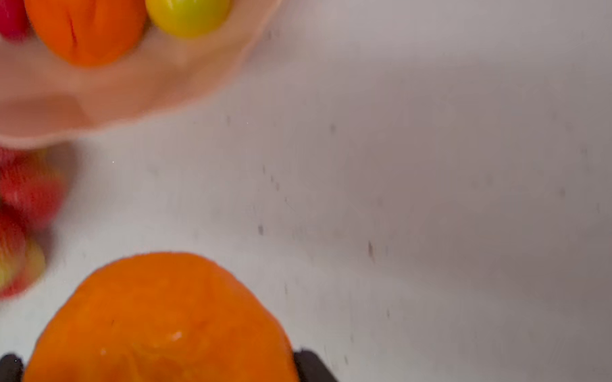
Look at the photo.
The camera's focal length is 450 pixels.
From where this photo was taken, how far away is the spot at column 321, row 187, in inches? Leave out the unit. 10
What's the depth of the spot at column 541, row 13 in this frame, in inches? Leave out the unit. 11
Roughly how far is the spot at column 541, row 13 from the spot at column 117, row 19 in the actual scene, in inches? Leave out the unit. 9
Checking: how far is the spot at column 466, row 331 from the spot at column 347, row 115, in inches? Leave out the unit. 4
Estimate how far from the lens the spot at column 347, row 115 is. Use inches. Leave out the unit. 11
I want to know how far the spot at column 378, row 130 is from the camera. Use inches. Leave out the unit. 11
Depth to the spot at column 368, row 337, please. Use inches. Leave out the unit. 10
